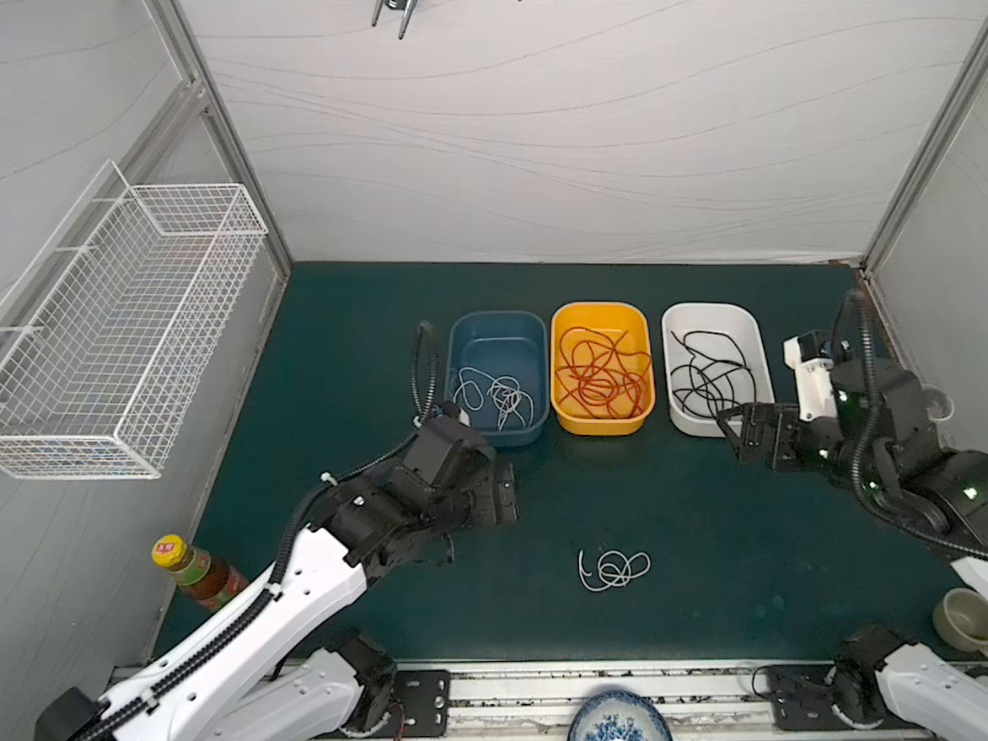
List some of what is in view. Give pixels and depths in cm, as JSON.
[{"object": "yellow plastic bin", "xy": [604, 355], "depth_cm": 108.3}, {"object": "white wire basket", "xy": [88, 367], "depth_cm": 68.6}, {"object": "clear measuring cup", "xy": [933, 396], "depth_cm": 82.3}]
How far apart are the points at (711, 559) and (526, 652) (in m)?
0.28
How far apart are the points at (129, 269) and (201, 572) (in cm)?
38.1
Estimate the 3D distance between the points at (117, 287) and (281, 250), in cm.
47.3
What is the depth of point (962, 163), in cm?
101.2
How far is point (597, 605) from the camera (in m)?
0.83
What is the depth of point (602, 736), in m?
0.72
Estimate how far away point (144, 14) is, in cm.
85.1
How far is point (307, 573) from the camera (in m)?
0.49
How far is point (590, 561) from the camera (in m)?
0.86
